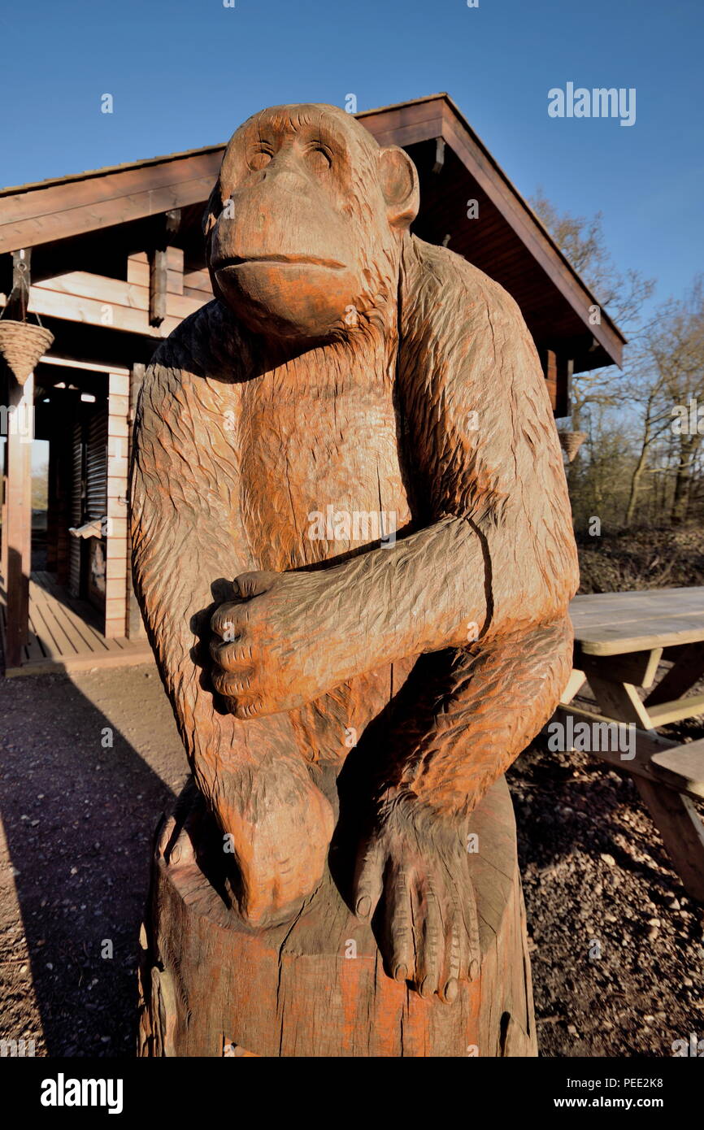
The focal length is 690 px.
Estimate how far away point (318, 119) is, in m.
0.878
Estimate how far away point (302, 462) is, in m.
1.015
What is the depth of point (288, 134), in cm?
88.6
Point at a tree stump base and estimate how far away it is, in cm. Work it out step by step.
Position in the image: (321, 964)
Endpoints: (141, 958), (528, 971)
Apparent size = sqrt((528 - 141)^2 + (971 - 958)^2) = 387 px
Actual size ≈ 52.9 cm
Depth = focal length * actual size / apparent size = 690 * 52.9 / 387 = 94.3 cm
